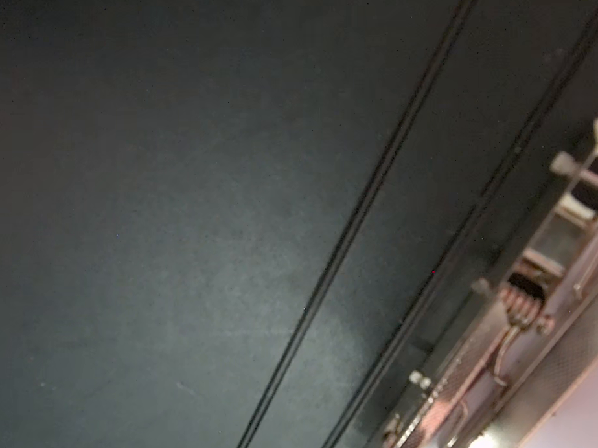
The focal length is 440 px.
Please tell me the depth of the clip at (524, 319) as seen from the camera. Around 0.079 meters
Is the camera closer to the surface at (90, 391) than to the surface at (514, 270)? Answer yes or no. No
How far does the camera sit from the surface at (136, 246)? Around 0.108 meters
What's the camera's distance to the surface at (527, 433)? Around 0.089 meters
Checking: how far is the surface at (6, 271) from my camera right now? Around 0.122 meters
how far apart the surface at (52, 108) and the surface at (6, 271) Around 0.046 meters
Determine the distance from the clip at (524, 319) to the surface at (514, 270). Around 0.009 meters
